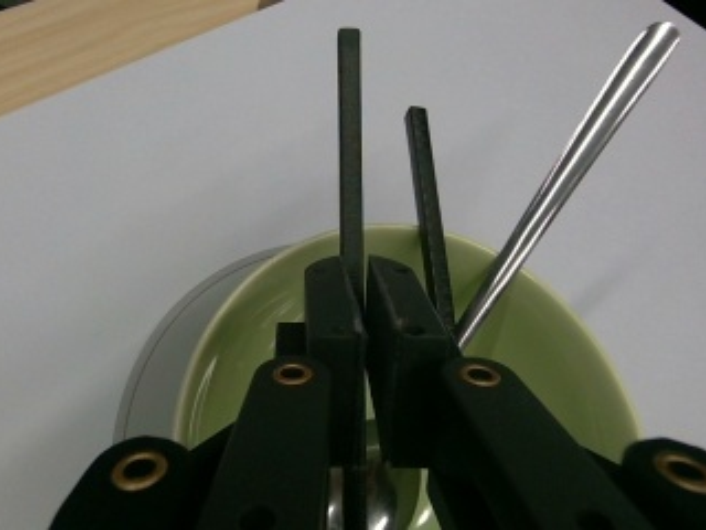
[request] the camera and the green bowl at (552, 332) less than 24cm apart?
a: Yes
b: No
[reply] a
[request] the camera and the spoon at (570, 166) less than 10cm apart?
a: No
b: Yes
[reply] a
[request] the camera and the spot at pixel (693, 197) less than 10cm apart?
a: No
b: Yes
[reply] a
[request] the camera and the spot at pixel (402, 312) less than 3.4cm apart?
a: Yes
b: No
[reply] b
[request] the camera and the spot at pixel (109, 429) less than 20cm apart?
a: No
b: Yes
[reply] b
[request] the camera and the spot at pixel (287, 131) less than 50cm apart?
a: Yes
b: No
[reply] a
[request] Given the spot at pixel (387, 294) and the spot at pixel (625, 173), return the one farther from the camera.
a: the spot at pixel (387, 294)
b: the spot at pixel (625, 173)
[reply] b
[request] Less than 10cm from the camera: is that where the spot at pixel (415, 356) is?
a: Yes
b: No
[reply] a
